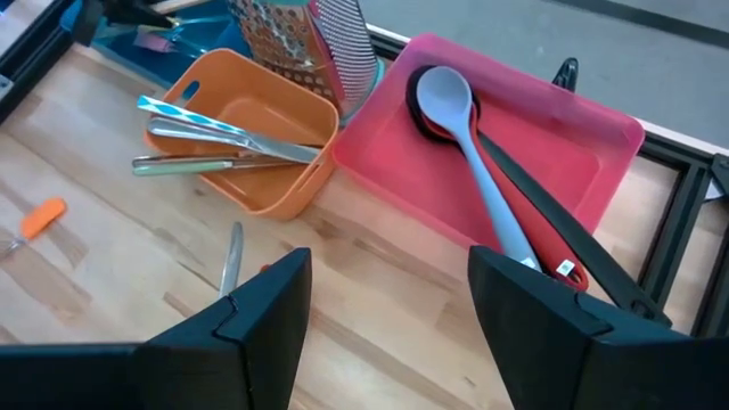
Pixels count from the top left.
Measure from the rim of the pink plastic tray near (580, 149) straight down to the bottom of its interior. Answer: 6 centimeters
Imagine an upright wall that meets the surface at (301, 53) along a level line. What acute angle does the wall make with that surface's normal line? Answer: 84 degrees
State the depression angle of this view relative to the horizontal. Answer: 70 degrees
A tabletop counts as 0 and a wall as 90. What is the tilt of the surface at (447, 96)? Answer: 17 degrees
